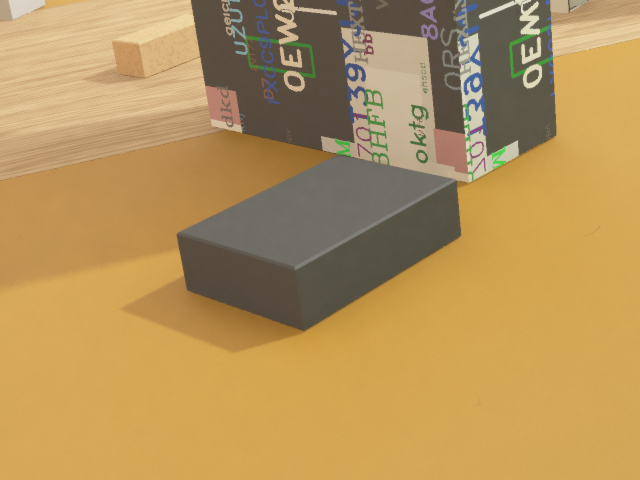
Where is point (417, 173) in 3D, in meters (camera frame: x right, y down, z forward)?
(0.036, -0.025, 0.455)

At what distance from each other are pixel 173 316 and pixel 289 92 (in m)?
0.169

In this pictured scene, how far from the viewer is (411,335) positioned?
15.43 inches

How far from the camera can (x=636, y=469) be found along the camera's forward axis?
313mm

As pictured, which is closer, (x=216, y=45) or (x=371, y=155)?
(x=371, y=155)

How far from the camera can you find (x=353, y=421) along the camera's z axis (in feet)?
1.148

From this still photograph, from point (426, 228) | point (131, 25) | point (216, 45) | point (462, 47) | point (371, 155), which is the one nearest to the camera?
point (426, 228)

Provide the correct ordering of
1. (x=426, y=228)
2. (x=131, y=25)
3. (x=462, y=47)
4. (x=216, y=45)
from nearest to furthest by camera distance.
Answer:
(x=426, y=228) → (x=462, y=47) → (x=216, y=45) → (x=131, y=25)

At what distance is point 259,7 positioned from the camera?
553 mm

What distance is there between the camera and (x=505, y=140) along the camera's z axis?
0.513 m

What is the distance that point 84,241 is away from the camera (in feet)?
1.634

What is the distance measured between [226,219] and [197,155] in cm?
14.6

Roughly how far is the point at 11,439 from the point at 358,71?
233 mm

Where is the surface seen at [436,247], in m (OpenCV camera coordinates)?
(0.043, 0.003, 0.446)

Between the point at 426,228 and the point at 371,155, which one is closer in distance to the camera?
the point at 426,228

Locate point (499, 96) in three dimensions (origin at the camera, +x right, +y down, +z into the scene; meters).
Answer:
(0.074, -0.059, 0.504)

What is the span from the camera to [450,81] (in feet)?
1.600

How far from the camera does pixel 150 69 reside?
0.713 meters

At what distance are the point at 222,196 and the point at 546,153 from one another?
14.0 centimetres

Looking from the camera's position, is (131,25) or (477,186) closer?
(477,186)

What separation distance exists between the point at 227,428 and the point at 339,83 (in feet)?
0.724

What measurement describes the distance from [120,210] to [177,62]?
223 millimetres

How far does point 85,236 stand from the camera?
0.503 meters
